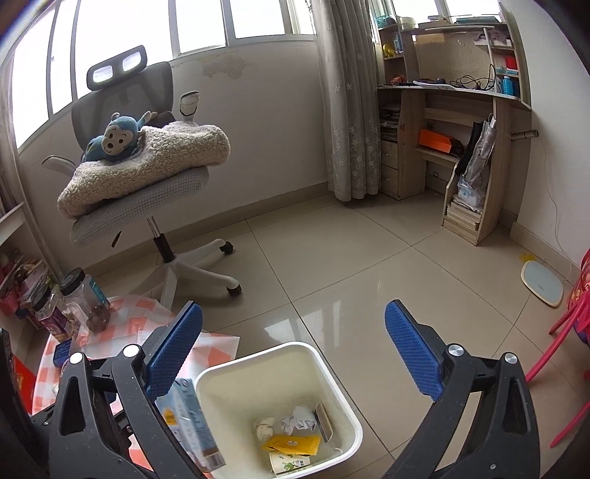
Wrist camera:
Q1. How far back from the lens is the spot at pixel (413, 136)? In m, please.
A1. 1.149 m

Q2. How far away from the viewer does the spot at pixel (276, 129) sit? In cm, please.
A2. 122.9 cm

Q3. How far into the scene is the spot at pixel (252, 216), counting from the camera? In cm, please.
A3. 141.1 cm

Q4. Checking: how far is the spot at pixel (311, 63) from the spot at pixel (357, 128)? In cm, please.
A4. 53.8 cm

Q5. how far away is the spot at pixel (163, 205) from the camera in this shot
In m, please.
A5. 0.514 m

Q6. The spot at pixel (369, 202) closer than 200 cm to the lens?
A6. Yep

